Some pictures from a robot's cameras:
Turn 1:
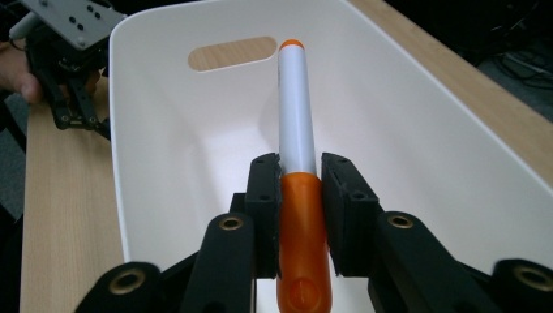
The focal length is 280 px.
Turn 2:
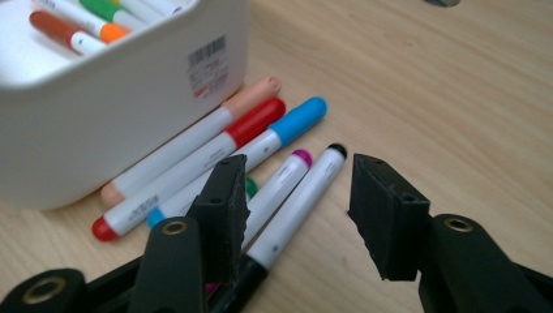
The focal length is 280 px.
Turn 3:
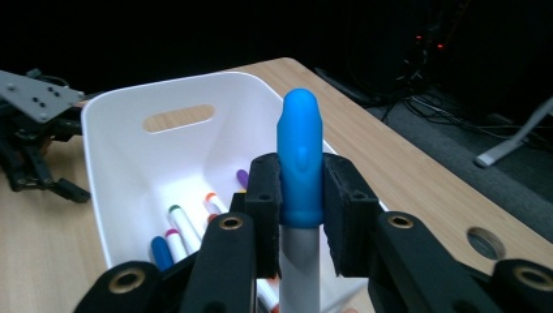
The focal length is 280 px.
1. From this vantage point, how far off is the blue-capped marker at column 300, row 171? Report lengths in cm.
9.8 centimeters
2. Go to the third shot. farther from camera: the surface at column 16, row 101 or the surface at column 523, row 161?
the surface at column 523, row 161
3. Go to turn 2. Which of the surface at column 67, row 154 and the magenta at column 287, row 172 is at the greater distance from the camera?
the magenta at column 287, row 172
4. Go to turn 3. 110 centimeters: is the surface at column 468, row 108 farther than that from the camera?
yes
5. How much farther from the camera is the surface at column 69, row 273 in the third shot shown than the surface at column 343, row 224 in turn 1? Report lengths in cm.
21.8 centimeters
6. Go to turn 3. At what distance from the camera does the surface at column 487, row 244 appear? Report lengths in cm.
38.5 centimeters
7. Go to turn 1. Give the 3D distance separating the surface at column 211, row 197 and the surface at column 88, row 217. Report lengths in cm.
11.6 centimeters
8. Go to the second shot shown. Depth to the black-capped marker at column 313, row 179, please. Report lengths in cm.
16.4 centimeters
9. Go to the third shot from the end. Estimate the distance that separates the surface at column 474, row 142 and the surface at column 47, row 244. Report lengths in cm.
33.7 centimeters
